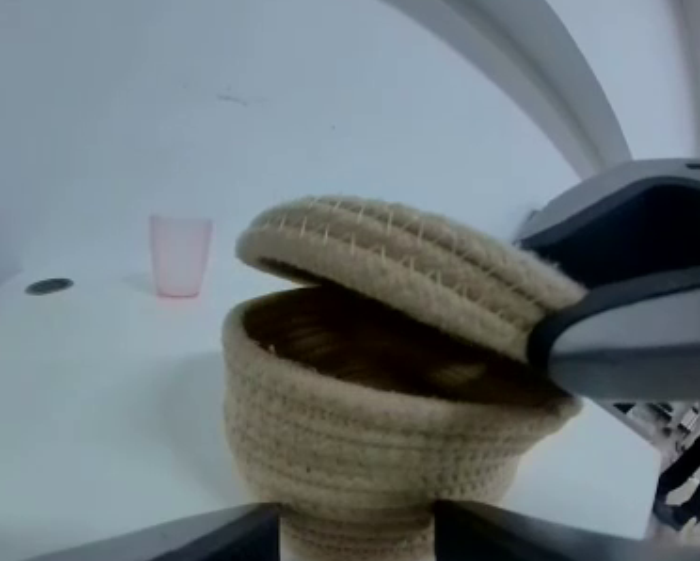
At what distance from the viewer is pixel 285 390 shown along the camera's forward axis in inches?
2.85

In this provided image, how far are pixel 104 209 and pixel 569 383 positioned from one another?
54.6 centimetres

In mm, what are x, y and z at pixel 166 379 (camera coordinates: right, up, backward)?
(-139, -67, -182)

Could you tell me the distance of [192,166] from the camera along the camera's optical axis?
41.9 centimetres

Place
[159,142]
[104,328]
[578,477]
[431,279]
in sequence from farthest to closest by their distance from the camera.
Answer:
[159,142] > [104,328] > [578,477] > [431,279]

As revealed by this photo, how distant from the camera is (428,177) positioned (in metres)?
0.627

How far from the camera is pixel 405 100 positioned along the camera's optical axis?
0.547 metres

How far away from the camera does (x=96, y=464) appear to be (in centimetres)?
9.9

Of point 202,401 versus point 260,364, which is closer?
point 260,364

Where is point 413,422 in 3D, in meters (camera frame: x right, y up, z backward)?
(0.017, -0.037, -0.067)

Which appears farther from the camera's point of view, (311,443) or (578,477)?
(578,477)

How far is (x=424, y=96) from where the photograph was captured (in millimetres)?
562

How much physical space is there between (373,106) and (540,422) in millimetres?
584

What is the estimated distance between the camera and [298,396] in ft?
0.233

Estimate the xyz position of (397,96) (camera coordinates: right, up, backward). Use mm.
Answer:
(90, 363, -537)

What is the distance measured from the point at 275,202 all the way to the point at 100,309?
32.0 centimetres

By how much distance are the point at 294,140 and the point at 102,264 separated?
1.206 ft

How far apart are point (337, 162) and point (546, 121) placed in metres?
0.706

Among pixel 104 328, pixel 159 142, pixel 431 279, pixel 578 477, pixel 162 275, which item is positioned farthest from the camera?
pixel 159 142

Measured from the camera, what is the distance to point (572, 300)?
0.191 feet

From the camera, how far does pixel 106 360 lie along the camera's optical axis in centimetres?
18.4

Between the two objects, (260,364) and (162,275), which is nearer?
(260,364)

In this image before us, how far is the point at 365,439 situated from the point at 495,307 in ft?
0.158
